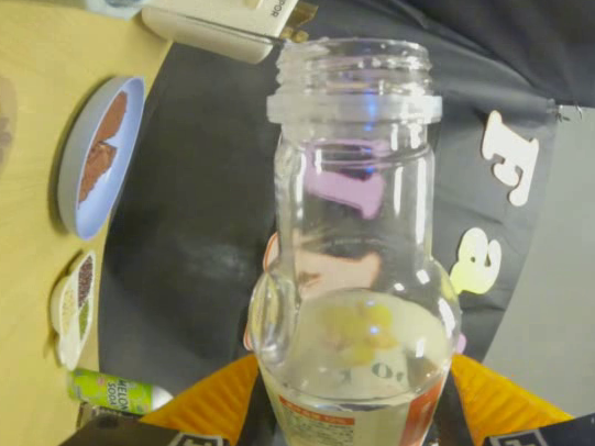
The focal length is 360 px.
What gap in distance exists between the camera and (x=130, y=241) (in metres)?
0.736

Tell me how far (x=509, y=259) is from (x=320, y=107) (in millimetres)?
1448

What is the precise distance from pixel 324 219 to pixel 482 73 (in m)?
1.271

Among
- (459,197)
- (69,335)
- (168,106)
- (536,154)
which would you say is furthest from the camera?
(536,154)

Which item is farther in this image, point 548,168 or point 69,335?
point 548,168

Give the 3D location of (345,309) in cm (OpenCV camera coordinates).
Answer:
(1.1, 2.5, 8.6)

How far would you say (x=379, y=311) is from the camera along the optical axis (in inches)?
3.35

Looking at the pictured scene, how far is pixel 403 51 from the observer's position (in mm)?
69

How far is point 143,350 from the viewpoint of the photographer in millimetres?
760

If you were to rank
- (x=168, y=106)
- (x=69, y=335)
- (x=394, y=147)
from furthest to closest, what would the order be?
1. (x=168, y=106)
2. (x=69, y=335)
3. (x=394, y=147)

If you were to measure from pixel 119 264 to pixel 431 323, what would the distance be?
781 millimetres

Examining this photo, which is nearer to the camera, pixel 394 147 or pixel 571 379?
pixel 394 147

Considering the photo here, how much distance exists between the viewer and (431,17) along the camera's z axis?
0.857 m

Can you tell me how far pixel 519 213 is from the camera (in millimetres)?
1227

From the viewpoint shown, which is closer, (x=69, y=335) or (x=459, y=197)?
(x=69, y=335)

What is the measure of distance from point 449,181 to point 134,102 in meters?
0.933

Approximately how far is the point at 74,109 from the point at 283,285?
30.6 centimetres

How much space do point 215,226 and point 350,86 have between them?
2.477 ft

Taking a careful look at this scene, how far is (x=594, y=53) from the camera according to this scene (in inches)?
26.21

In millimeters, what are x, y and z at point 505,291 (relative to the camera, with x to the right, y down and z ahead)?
(826, 335, 1263)

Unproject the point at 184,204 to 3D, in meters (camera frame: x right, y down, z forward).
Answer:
(-0.252, -0.043, 0.769)

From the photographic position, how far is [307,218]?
8.6cm

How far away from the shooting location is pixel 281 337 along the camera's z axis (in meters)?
0.093
